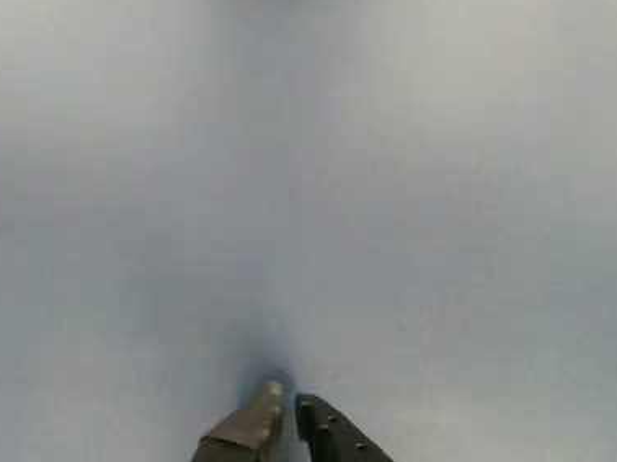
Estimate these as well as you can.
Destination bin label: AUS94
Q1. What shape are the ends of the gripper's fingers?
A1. Narrow and tapered

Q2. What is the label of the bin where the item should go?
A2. The item should go in the bin labelled AUS94.

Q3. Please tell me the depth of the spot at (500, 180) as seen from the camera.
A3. 16.1 cm

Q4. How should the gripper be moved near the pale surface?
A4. Lower it slowly and gently so the fingertips don't scrape or hit the surface.

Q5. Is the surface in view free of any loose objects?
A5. Yes, it looks empty

